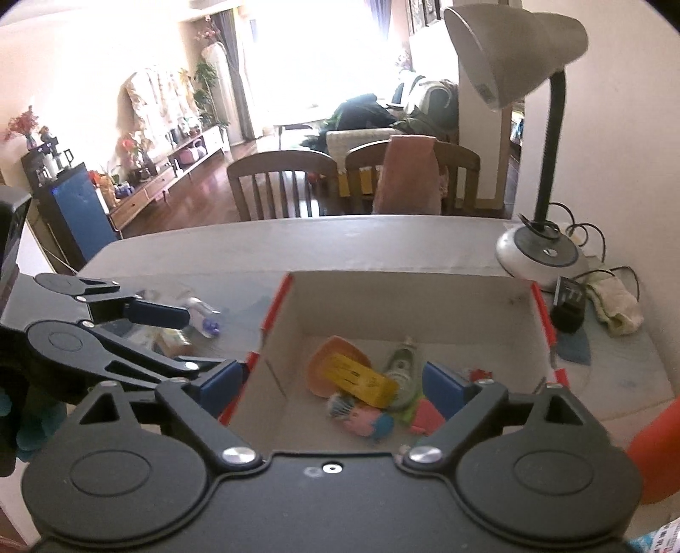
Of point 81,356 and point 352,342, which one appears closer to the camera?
point 81,356

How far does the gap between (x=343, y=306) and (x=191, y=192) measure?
3.61m

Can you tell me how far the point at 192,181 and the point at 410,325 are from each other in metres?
4.05

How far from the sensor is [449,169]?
3.117ft

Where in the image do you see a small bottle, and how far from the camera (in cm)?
(203,317), 41.5 cm

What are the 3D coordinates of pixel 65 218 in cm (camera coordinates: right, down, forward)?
(-203.6, -55.1, 172.8)

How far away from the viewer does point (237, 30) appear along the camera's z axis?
338.2 cm

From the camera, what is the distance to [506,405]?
0.249 feet

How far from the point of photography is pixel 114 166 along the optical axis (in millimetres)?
2550

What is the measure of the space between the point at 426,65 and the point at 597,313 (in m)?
3.06

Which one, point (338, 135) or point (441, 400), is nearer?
point (441, 400)

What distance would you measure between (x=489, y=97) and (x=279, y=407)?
445 millimetres

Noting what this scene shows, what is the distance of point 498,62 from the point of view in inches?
8.22

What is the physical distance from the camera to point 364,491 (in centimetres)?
4.8

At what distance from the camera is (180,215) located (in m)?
2.93

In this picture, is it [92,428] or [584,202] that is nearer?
[92,428]

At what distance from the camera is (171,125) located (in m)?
3.25

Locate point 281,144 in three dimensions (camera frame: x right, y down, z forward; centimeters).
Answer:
(-59.8, -170.0, 338.8)
